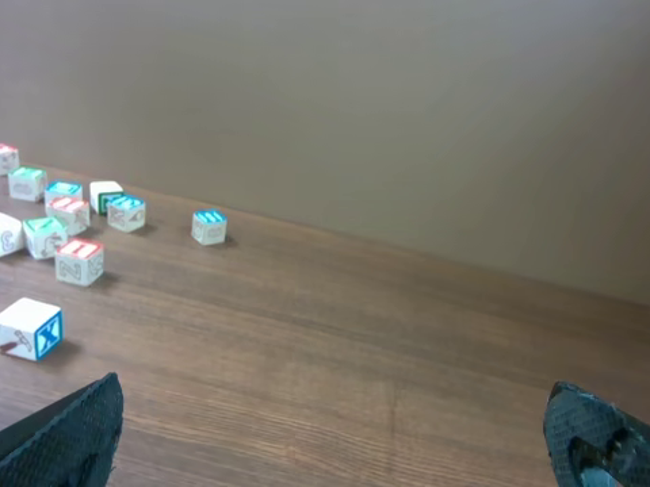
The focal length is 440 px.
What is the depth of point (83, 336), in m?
0.344
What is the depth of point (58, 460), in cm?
7.4
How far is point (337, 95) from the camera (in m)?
0.568
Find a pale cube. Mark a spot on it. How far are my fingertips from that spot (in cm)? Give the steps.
Where the fingertips would meet: at (333, 403), depth ≈ 9.5 cm
Pale cube: at (27, 325), depth ≈ 30.3 cm
Forward = object depth − fingertip depth = 30.3 − 9.5 = 20.8 cm
Right of the fingertips ≈ -21.3 cm
Down from the fingertips ≈ 2.3 cm
Straight-line distance = √(forward² + right² + down²) = √(20.8² + (-21.3)² + 2.3²) = 29.9 cm
